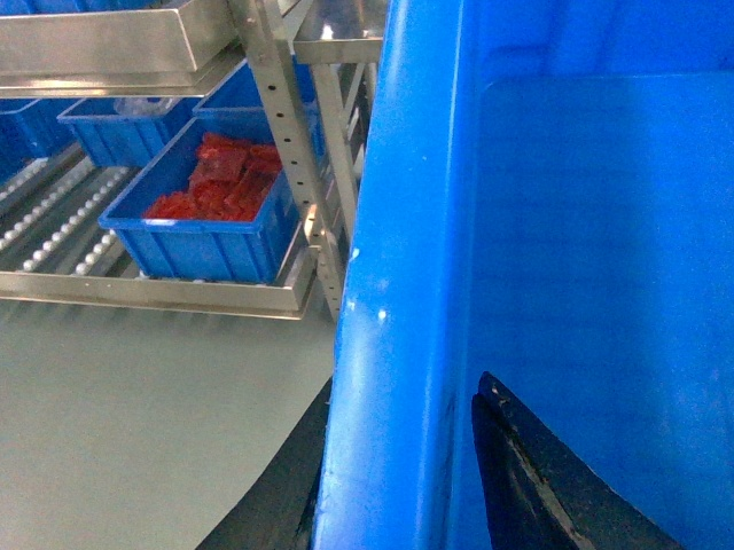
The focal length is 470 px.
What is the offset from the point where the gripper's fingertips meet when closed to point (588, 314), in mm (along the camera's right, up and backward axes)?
(92, 7, -124)

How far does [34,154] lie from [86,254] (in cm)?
63.0

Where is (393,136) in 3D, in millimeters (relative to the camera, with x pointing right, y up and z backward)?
(3, 26, -81)

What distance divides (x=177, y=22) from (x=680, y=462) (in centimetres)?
64.3

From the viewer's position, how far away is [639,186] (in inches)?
9.61

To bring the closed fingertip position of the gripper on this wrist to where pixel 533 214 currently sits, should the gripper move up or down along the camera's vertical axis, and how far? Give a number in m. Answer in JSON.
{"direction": "up", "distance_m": 0.058}

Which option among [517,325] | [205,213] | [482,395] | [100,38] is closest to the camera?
[482,395]

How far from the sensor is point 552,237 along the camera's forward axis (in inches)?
9.41

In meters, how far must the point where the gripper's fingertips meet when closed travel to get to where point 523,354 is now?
0.133

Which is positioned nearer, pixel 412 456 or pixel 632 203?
pixel 412 456

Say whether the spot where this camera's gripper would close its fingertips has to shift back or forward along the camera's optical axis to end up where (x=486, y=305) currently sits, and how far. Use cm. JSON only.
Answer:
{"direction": "forward", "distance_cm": 12.4}

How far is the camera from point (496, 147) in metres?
0.256

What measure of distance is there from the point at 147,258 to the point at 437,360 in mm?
1074

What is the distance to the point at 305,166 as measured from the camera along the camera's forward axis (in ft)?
2.907

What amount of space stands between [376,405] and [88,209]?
4.948ft

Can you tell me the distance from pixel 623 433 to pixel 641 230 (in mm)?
102

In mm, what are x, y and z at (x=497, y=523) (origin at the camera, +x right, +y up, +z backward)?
(21, -43, -82)

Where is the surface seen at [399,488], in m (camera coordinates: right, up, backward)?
(0.003, -0.027, -0.062)

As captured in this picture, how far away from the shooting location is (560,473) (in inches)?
2.72

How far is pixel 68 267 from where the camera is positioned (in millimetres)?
1153

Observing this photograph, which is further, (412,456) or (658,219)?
(658,219)

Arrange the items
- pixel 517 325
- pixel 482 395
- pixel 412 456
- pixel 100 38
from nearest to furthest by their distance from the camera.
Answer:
1. pixel 412 456
2. pixel 482 395
3. pixel 517 325
4. pixel 100 38

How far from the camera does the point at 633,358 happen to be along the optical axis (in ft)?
0.704

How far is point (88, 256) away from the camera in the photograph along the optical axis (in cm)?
116.2

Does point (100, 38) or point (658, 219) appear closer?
point (658, 219)

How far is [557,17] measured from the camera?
0.237m

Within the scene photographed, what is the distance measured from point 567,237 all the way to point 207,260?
880mm
